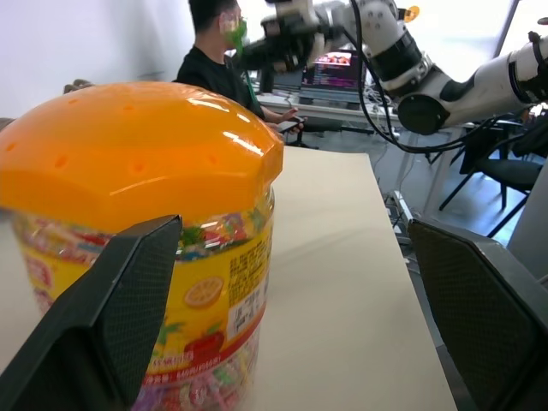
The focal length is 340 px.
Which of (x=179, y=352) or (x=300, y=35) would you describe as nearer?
(x=179, y=352)

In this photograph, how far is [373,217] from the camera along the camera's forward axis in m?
0.493

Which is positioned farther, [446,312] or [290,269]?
[290,269]

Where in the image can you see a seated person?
[214, 51]

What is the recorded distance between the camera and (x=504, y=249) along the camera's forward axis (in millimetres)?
72

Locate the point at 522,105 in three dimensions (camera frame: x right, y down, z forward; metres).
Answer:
(0.284, -0.114, 0.380)

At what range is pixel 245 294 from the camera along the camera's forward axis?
0.173 metres

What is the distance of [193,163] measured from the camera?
0.424 feet

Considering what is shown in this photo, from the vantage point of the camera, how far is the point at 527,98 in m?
0.370

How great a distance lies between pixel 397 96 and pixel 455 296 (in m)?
0.428

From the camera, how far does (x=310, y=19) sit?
1.190 ft

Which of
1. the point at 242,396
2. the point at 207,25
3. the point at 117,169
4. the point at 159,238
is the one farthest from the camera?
the point at 207,25

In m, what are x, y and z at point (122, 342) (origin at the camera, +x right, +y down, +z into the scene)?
(-0.029, 0.026, 0.064)

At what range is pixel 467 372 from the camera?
0.072m

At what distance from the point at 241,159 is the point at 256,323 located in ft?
0.342

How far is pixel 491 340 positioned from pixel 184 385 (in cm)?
15.5

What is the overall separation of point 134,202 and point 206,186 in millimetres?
27

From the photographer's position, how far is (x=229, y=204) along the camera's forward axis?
0.468 ft
